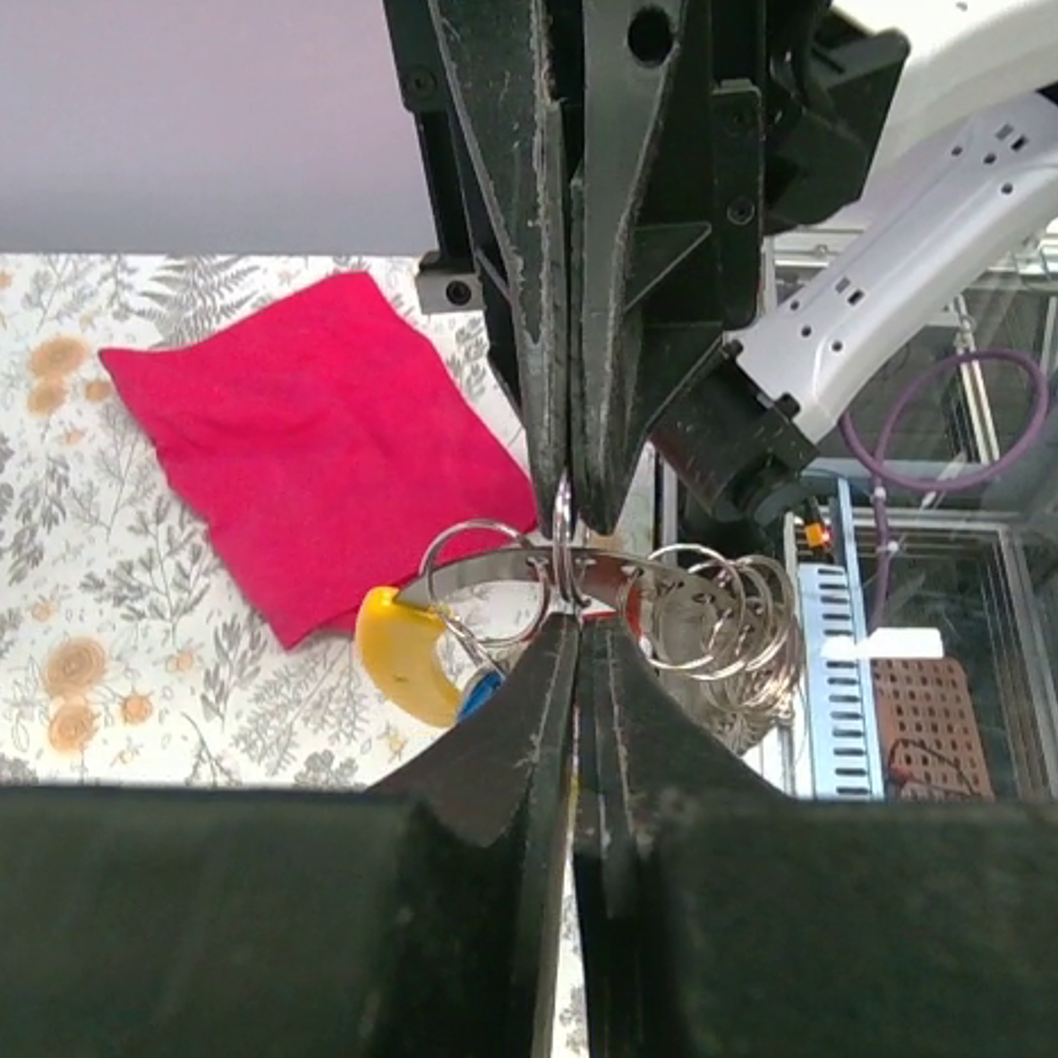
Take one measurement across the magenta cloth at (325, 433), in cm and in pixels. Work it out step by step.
Real span ≈ 20.1 cm
Edges: (194, 509), (442, 367)
Apparent span = √((442 − 194)² + (509 − 367)²) = 286 px
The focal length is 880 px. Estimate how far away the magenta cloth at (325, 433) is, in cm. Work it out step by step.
Distance from the camera = focal length × real span / apparent span = 880 × 20.1 / 286 = 61.8 cm
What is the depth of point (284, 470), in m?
0.604
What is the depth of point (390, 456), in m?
0.606
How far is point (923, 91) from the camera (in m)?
0.312
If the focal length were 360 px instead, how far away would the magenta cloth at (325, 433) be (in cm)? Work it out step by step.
Distance from the camera = focal length × real span / apparent span = 360 × 20.1 / 286 = 25.3 cm
